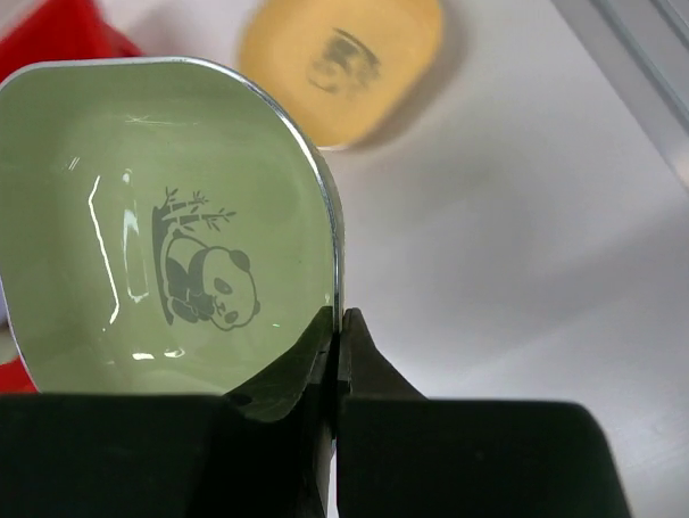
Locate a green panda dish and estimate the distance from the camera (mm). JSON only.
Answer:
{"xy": [155, 241], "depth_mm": 182}

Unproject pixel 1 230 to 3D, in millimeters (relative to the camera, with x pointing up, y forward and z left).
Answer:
(11, 168, 127)

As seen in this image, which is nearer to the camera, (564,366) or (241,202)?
(241,202)

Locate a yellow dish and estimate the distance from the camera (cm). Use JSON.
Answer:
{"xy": [342, 60], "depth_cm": 36.6}

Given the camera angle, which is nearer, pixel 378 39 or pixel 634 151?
pixel 634 151

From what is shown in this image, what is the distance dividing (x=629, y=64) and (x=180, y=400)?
36.9 cm

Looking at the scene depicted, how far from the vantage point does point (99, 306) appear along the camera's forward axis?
194 mm

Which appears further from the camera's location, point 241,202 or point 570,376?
point 570,376

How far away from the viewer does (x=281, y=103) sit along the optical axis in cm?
36.6

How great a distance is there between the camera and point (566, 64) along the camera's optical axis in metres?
0.310

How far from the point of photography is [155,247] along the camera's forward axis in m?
0.183

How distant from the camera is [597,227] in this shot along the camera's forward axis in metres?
0.295

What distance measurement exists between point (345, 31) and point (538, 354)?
0.960 feet

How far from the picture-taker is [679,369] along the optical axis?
0.894 ft

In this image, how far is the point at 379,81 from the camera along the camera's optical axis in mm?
354

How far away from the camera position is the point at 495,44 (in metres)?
0.328

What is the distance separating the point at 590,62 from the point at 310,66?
0.693 ft

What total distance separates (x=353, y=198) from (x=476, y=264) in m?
0.109

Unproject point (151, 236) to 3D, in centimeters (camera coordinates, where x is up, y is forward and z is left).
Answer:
(0.9, 18.2, 7.8)
